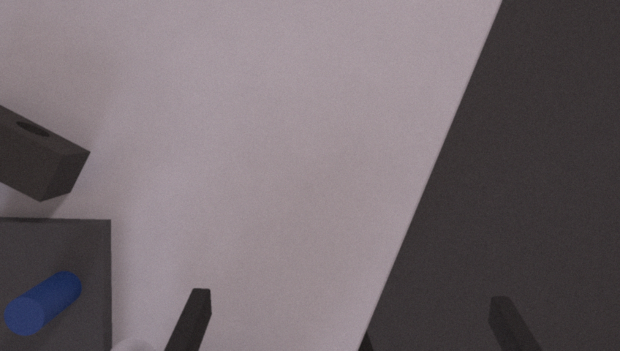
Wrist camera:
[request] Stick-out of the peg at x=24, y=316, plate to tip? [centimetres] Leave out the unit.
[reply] 5.0
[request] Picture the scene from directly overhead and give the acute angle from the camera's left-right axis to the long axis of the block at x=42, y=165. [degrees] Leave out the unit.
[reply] 28
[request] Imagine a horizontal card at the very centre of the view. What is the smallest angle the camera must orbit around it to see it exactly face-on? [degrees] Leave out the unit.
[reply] 6
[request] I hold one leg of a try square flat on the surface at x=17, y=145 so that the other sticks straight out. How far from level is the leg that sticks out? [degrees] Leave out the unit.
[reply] 90
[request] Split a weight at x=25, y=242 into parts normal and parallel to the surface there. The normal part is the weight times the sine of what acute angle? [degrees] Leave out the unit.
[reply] 90
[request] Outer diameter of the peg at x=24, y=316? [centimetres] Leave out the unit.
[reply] 2.2
